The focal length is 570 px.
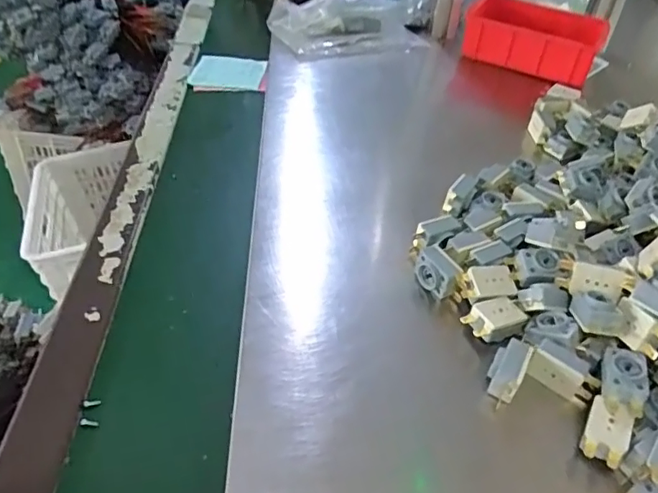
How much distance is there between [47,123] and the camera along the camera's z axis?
1.457 metres

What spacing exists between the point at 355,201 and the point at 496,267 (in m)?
0.163

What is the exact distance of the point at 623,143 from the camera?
2.063ft

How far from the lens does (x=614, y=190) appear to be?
1.811 feet

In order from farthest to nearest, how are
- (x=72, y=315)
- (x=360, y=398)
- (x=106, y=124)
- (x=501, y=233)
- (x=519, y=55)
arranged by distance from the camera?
(x=106, y=124) > (x=519, y=55) > (x=501, y=233) > (x=72, y=315) > (x=360, y=398)

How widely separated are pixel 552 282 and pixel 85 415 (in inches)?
13.98

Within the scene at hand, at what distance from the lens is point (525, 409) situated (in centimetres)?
40.2

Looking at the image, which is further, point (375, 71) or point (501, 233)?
point (375, 71)

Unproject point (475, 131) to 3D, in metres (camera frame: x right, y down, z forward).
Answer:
(0.227, -0.177, 0.864)

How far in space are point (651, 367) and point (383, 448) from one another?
20.3cm

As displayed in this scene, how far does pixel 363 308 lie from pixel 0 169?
180.4 cm

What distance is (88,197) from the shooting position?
1526 mm

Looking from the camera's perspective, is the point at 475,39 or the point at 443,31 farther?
the point at 443,31

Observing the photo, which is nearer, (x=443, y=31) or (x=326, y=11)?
(x=326, y=11)

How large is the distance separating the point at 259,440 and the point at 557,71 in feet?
2.302

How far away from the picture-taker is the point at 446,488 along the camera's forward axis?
0.348 metres

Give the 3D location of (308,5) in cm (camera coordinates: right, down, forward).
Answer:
(-3.0, -35.5, 83.7)

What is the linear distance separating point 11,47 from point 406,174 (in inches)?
40.91

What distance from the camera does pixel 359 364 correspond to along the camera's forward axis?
1.355 feet

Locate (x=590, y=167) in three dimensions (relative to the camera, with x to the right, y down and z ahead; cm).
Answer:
(28.1, -8.4, 59.4)

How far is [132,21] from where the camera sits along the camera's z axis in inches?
57.30

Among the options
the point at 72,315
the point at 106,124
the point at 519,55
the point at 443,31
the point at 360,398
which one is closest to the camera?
the point at 360,398

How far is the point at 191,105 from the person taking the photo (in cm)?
73.4
